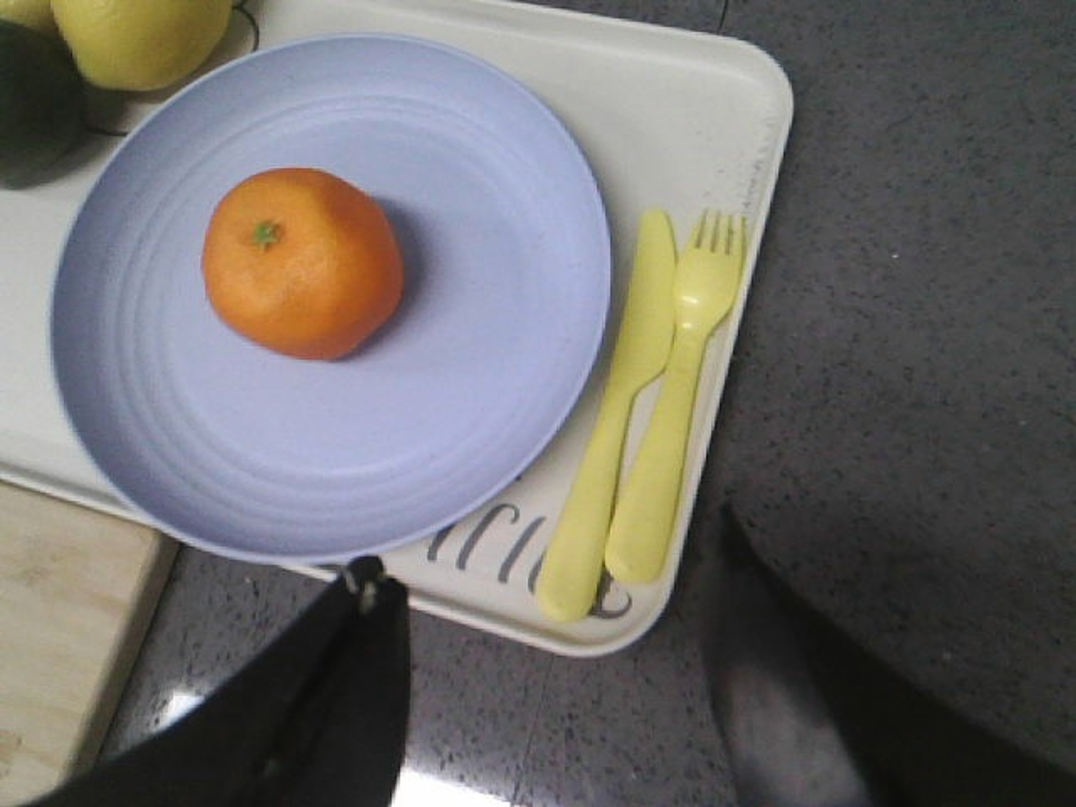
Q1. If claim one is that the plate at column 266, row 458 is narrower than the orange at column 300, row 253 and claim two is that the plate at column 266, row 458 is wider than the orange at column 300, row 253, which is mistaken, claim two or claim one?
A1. claim one

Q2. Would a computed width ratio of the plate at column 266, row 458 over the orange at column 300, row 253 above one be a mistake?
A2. no

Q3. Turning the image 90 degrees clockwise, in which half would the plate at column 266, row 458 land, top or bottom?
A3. top

